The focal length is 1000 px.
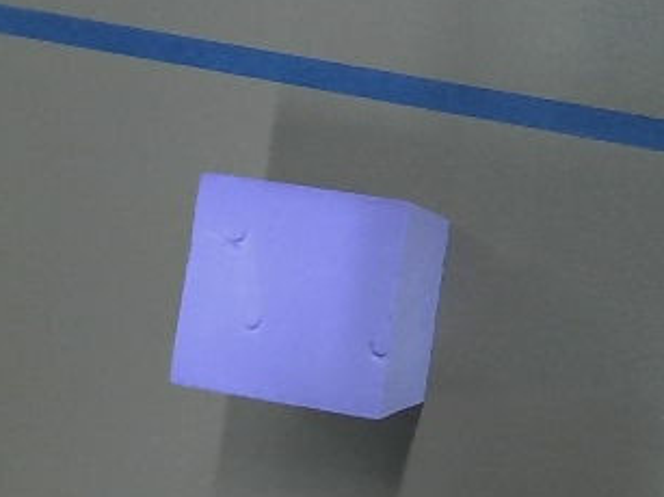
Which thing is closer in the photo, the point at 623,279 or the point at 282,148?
the point at 623,279

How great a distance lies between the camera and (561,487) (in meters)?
0.316

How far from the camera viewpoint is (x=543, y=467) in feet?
1.044

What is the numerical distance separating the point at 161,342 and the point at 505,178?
0.133 meters

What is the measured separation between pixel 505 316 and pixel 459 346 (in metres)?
0.018

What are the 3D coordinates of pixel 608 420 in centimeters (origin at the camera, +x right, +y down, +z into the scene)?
(8.9, 5.6, 31.3)

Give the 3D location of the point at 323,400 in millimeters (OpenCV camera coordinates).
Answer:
(-2, 42, 277)

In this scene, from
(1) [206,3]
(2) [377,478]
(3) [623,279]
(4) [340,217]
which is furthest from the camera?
(1) [206,3]

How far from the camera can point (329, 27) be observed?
1.142ft

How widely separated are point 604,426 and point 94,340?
18.1cm

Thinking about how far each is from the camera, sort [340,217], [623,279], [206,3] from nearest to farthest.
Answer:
[340,217] < [623,279] < [206,3]

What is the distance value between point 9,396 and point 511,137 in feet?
0.661

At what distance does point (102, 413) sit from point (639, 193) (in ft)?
0.660

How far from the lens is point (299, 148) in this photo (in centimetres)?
34.9

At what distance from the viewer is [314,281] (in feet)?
0.920

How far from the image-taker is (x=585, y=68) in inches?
12.66

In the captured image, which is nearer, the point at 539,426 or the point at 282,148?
the point at 539,426

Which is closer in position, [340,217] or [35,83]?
[340,217]

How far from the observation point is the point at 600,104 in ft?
1.048

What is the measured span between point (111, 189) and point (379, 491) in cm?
14.2

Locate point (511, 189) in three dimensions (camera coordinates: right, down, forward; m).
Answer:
(0.059, -0.020, 0.327)

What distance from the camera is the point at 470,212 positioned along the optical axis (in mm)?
330

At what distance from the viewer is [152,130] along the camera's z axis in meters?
0.365
